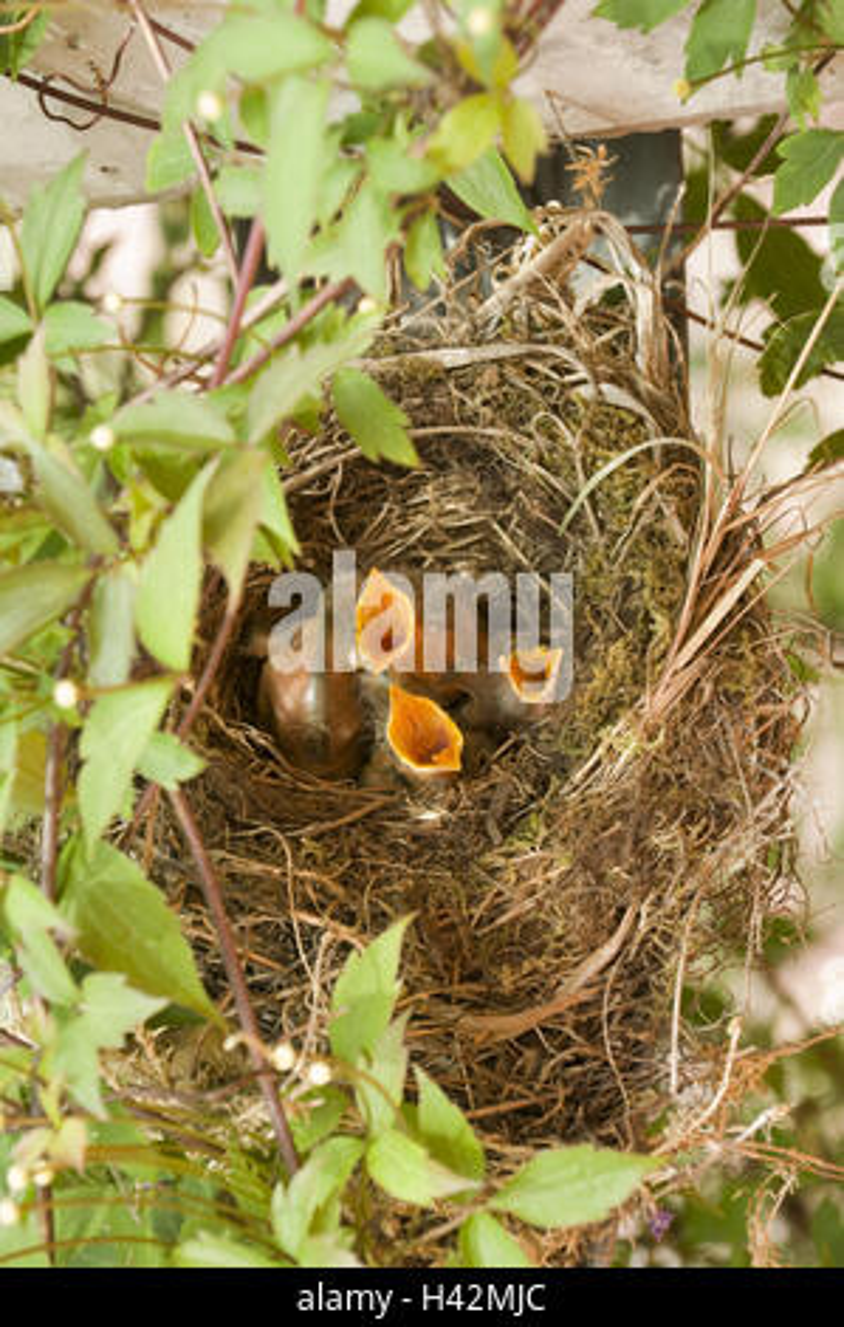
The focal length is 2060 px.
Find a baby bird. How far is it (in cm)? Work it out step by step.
Position in the image: (311, 712)
Edge pixels: (258, 631), (351, 777)
Apparent size = √((351 - 258)² + (777 - 631)²) = 173 px
Physical size ≈ 4.3 cm
Depth = focal length × physical size / apparent size = 2060 × 4.3 / 173 = 51.2 cm
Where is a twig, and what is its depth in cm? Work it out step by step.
Position in the image: (235, 978)
Edge pixels: (179, 791), (294, 1173)
Apparent size = √((294 - 179)² + (1173 - 791)²) = 399 px
Physical size ≈ 7.6 cm
Depth = focal length × physical size / apparent size = 2060 × 7.6 / 399 = 39.2 cm
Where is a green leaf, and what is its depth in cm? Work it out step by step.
Position in the image: (173, 580)
Edge pixels: (162, 662), (210, 464)
Apparent size = √((210 - 162)² + (662 - 464)²) = 204 px
Physical size ≈ 3.2 cm
Depth = focal length × physical size / apparent size = 2060 × 3.2 / 204 = 32.3 cm
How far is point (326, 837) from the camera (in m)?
0.500
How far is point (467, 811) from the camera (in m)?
0.508
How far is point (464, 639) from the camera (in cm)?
51.7
